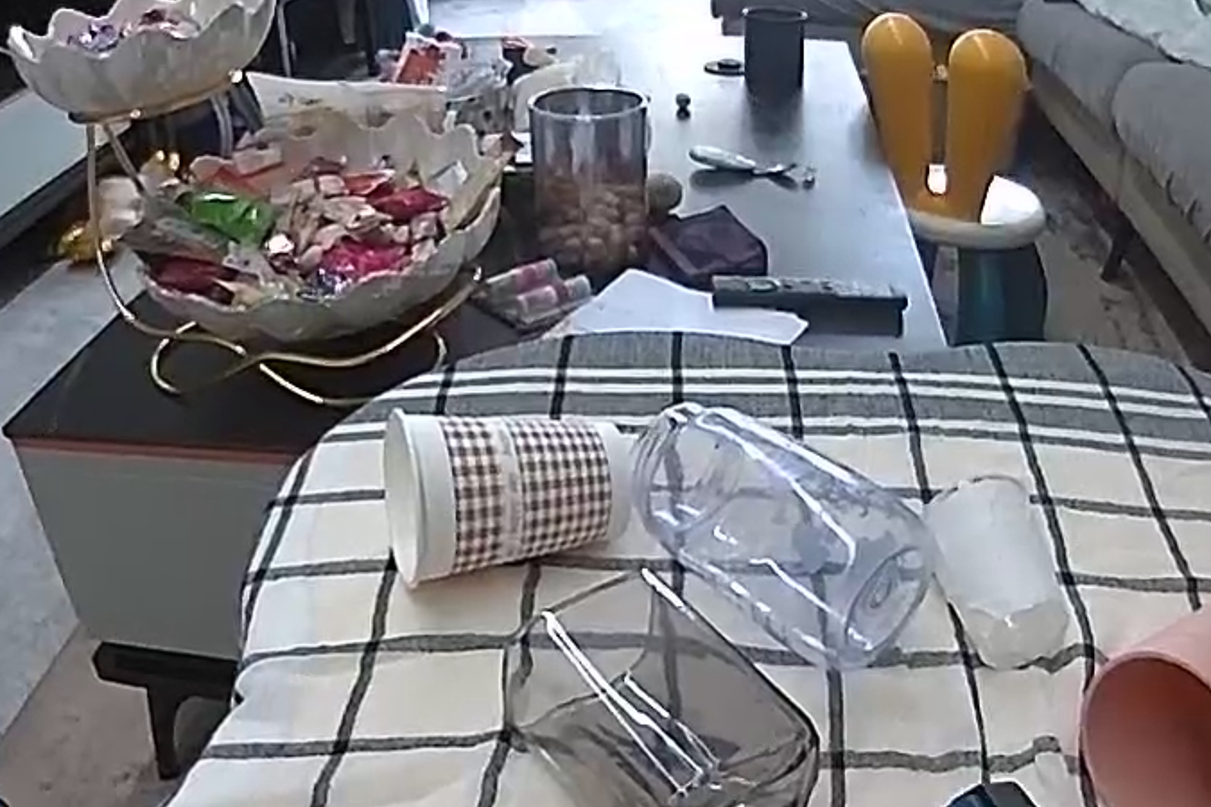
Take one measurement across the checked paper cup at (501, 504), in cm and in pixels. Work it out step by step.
Physical size ≈ 5.8 cm
Edge pixels: (498, 564), (506, 418)
Size in pixels = √((506 − 498)² + (564 − 418)²) = 146 px
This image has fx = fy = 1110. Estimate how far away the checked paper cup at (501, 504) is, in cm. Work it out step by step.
Depth = focal length × physical size / size in pixels = 1110 × 5.8 / 146 = 44.1 cm
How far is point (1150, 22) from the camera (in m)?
1.606
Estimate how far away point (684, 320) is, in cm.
81.3
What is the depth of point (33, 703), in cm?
109.7
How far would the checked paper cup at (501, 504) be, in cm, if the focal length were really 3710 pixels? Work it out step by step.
Depth = focal length × physical size / size in pixels = 3710 × 5.8 / 146 = 147.4 cm
